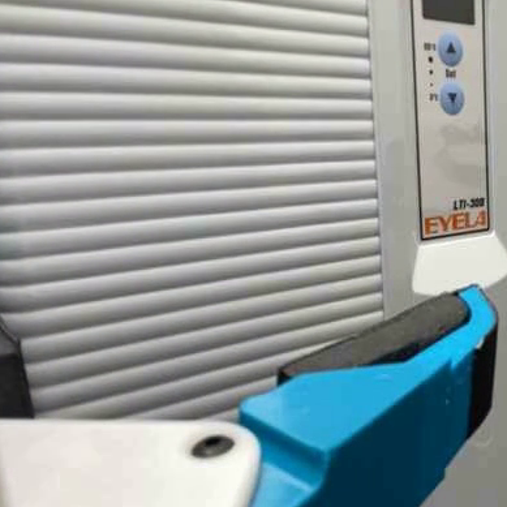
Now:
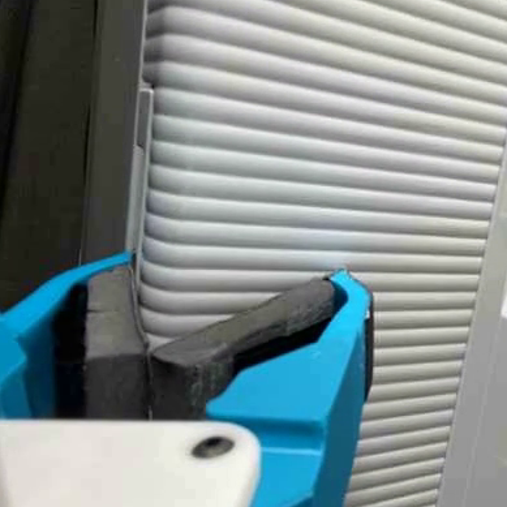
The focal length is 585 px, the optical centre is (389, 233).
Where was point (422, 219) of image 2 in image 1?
[302, 210]
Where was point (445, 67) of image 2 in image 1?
[286, 50]
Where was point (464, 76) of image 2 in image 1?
[310, 56]
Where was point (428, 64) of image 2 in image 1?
[266, 50]
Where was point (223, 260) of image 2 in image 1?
[82, 294]
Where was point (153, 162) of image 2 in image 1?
out of view
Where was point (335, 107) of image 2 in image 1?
[172, 111]
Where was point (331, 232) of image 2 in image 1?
[202, 242]
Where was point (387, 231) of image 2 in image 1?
[266, 229]
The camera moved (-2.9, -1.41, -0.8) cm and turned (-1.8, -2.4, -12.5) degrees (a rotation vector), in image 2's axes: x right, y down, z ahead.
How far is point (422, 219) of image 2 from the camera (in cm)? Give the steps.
In image 1: (302, 210)
Lens distortion: small
Without the rotation = (302, 210) rotated by (1.8, 2.4, 12.5) degrees = (336, 176)
Shift in x = 336 - 422 = -86 px
Pixels from centre = 336 - 389 = -53 px
Depth = (focal length * move right - pixels from centre * move ahead) / shift = (585 * (-2.9) - (-53) * (-0.8)) / (-86) = (-1696.5 - 42.4) / (-86) = -1738.9 / (-86) = 20.2 cm
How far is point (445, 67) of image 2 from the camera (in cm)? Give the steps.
In image 1: (286, 50)
Lens distortion: small
Without the rotation = (286, 50) rotated by (1.8, 2.4, 12.5) degrees = (354, 15)
Shift in x = 354 - 445 = -91 px
Pixels from centre = 354 - 389 = -35 px
Depth = (focal length * move right - pixels from centre * move ahead) / shift = (585 * (-2.9) - (-35) * (-0.8)) / (-91) = (-1696.5 - 28) / (-91) = -1724.5 / (-91) = 19.0 cm
